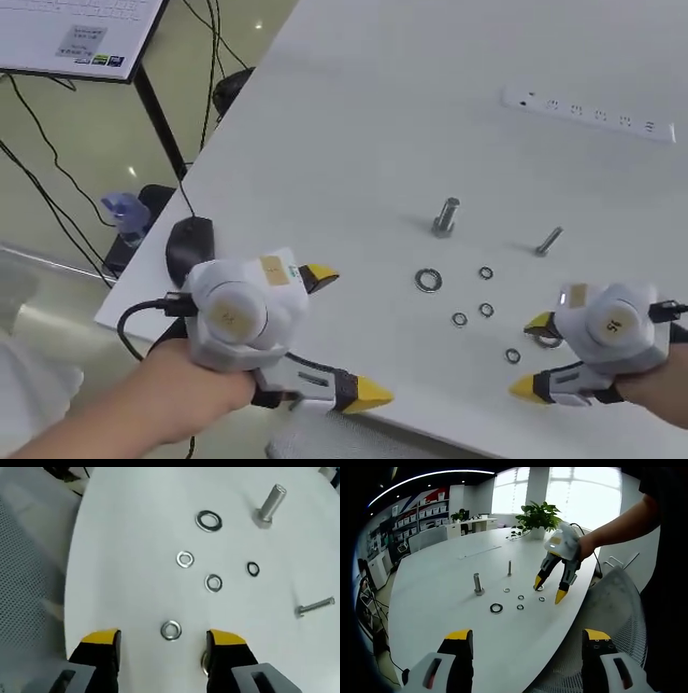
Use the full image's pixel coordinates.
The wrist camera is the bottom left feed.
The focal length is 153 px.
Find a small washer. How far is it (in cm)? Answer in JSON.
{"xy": [171, 630], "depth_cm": 13.0}
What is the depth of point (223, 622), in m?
0.129
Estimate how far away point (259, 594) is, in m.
0.136
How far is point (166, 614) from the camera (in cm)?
13.7
